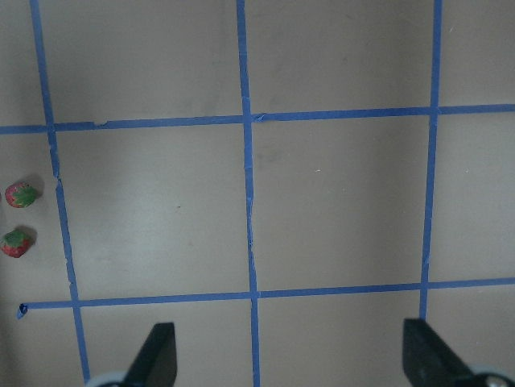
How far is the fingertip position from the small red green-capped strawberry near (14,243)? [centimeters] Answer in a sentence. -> Measured at the fingertips, my distance to the small red green-capped strawberry near (14,243) is 44.6 centimeters.
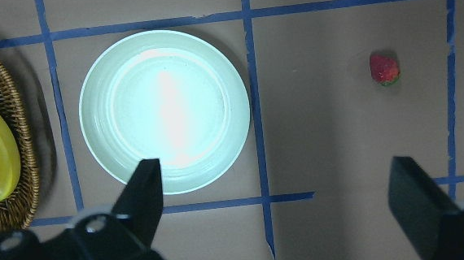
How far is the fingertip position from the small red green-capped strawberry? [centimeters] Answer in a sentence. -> Measured at the fingertips, my distance to the small red green-capped strawberry is 31.1 centimeters.
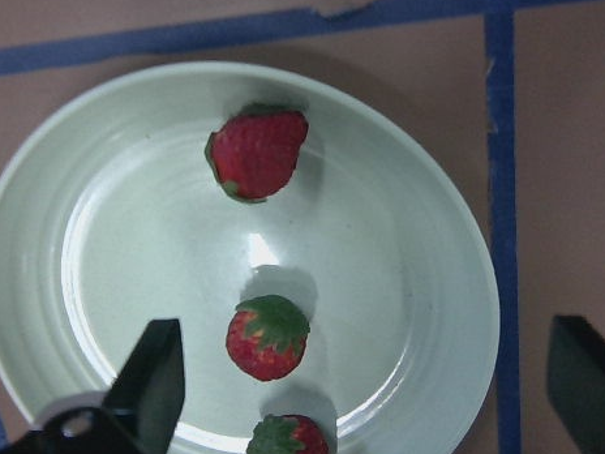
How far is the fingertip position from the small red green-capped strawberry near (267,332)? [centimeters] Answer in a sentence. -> Measured at the fingertips, my distance to the small red green-capped strawberry near (267,332) is 7.3 centimeters.
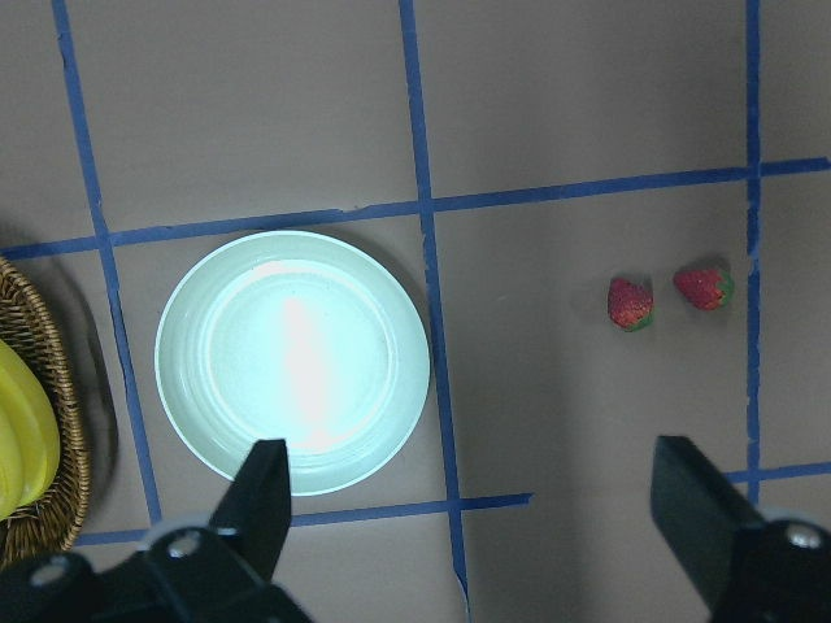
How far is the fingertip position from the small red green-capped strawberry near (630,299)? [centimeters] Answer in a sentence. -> Measured at the fingertips, my distance to the small red green-capped strawberry near (630,299) is 30.8 centimeters.
